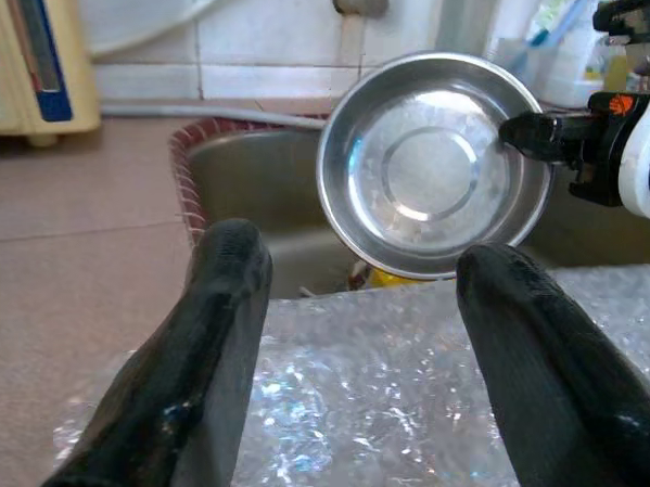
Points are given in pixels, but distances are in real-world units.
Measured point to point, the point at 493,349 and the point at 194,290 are 6 cm apart.
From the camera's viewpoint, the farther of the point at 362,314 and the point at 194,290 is the point at 362,314.
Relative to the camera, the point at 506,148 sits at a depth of 29 cm.
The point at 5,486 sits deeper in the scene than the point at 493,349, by 4 cm.
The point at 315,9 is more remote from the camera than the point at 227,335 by 41 cm.
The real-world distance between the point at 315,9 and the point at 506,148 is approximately 30 cm.
